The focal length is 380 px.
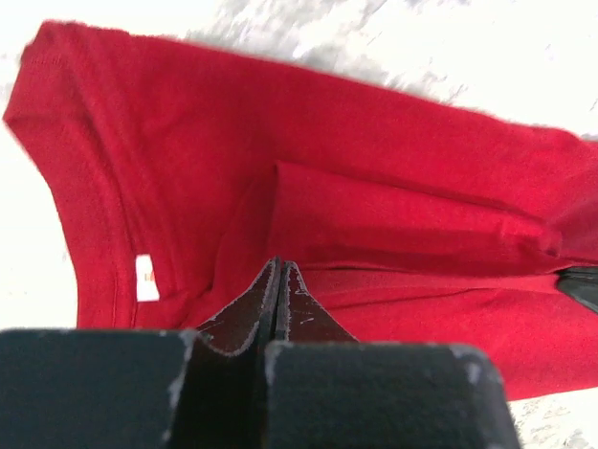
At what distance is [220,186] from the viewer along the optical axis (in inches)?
6.85

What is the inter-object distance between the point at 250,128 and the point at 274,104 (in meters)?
0.01

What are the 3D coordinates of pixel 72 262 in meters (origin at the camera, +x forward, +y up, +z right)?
(0.168, -0.017, -0.103)

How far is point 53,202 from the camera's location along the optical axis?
0.16 meters

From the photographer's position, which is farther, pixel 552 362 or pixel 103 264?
pixel 552 362

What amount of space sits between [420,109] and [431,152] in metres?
0.02

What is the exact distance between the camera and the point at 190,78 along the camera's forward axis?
0.500ft

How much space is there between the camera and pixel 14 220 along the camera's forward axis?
6.18 inches

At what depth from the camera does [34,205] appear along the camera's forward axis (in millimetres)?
157

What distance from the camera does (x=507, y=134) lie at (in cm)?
21.1

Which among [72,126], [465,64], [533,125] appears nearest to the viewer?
[72,126]

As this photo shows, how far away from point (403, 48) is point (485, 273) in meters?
0.13

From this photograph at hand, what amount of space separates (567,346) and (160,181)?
322 millimetres

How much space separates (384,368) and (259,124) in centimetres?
15.2

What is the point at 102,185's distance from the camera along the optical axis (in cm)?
15.8

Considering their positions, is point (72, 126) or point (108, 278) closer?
point (72, 126)

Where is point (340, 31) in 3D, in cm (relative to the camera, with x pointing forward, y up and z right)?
(16.9, 8.8, 1.9)

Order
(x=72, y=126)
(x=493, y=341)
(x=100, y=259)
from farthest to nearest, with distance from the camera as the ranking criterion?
1. (x=493, y=341)
2. (x=100, y=259)
3. (x=72, y=126)

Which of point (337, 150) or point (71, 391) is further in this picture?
point (337, 150)

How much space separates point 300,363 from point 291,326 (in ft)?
0.17

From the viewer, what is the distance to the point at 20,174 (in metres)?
0.15

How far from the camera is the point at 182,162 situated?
165 millimetres

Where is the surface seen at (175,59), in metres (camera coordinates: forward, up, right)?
(0.148, 0.065, -0.049)
